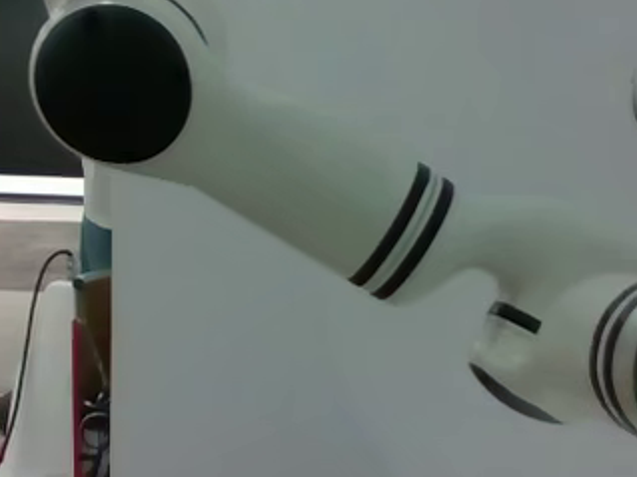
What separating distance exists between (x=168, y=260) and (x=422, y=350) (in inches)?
6.53

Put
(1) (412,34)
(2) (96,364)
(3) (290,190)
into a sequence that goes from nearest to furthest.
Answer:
(3) (290,190) → (1) (412,34) → (2) (96,364)

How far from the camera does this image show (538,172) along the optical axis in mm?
733

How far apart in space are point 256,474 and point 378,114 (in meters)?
0.24

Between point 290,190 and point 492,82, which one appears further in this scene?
point 492,82

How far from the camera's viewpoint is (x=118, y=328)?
2.469 feet

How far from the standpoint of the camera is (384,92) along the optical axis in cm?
73.3

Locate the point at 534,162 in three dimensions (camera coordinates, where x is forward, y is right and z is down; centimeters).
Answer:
(73.3, 13.1, -4.6)

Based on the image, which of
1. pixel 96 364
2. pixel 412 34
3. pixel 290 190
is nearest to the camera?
pixel 290 190

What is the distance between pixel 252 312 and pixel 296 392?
57mm

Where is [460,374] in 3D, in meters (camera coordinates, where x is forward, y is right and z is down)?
(0.743, 0.087, 0.084)

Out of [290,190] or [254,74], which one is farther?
[254,74]

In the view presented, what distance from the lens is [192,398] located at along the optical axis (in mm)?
753

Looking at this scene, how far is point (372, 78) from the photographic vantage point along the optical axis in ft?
2.40

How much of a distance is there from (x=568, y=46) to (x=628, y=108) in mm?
52

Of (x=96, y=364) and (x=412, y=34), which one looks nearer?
(x=412, y=34)

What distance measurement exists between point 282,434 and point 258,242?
12.1cm

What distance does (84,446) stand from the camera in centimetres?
150.0

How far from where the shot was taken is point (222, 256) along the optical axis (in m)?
0.74

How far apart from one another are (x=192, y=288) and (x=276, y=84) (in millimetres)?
135

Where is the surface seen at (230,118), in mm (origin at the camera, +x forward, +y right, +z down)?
(425, -31, -42)

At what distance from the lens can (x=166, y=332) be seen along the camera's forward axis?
2.460 ft

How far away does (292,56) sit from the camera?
2.409 ft
